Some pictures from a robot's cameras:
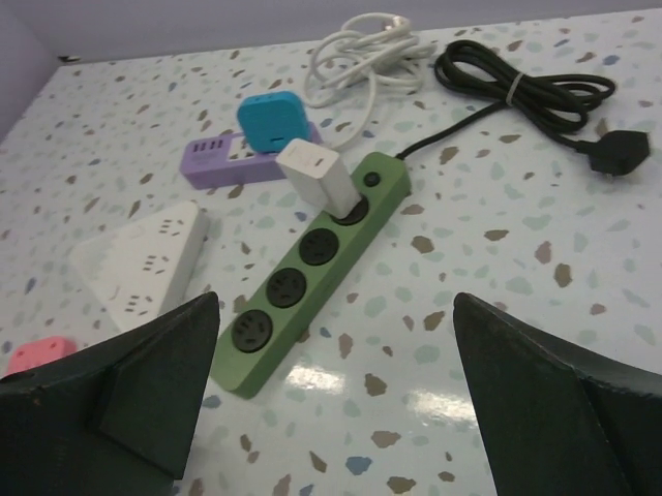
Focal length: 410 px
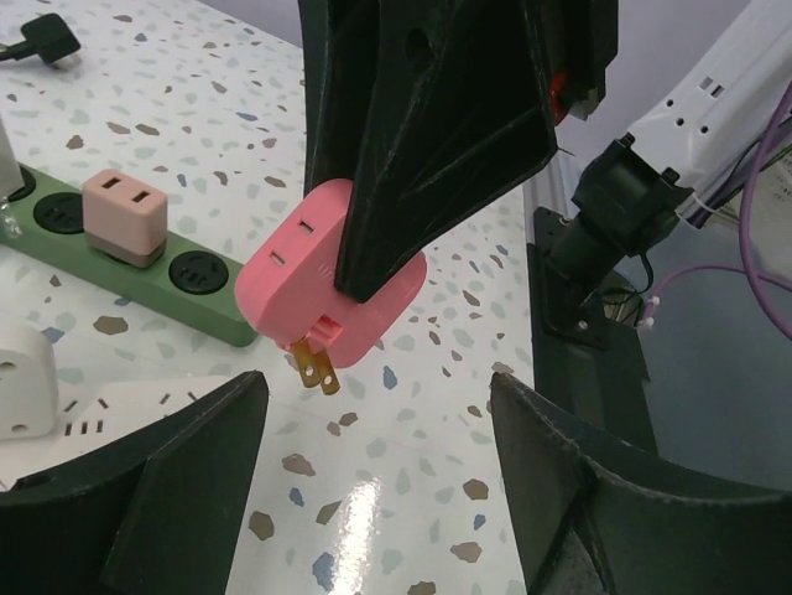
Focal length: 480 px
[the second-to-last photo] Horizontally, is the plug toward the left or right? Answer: right
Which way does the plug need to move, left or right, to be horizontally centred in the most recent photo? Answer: right
